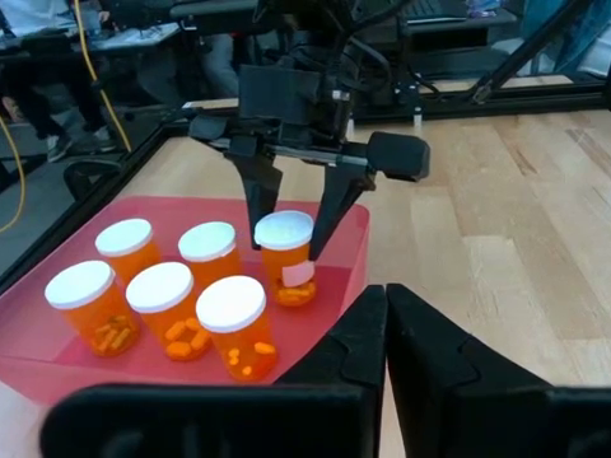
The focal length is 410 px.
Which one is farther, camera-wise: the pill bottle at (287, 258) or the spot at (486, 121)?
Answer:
The spot at (486, 121) is further away.
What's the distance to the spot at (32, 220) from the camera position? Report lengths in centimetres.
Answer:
Estimated at 210.7 cm.
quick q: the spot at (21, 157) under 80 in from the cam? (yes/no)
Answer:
No.
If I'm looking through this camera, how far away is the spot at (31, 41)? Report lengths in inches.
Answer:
Roughly 68.4 in from the viewpoint.
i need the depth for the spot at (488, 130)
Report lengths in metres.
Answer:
Roughly 0.584 m from the viewpoint.
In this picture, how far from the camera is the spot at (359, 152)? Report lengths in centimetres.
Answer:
The spot at (359, 152) sits about 31.0 cm away.
